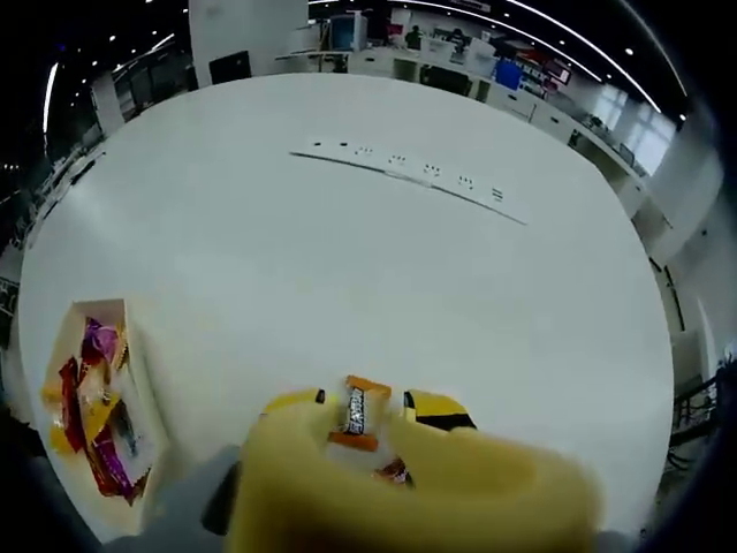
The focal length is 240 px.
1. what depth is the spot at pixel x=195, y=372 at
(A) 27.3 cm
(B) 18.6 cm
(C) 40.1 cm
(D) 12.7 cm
D
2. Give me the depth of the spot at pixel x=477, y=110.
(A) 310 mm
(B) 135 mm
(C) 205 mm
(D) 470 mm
D
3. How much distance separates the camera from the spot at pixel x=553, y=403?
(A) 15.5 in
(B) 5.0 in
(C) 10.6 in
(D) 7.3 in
B
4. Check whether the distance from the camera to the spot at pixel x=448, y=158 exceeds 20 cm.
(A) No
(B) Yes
B
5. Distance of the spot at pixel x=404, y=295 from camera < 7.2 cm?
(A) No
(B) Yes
A
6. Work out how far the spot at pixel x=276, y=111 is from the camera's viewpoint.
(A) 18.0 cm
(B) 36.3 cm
B
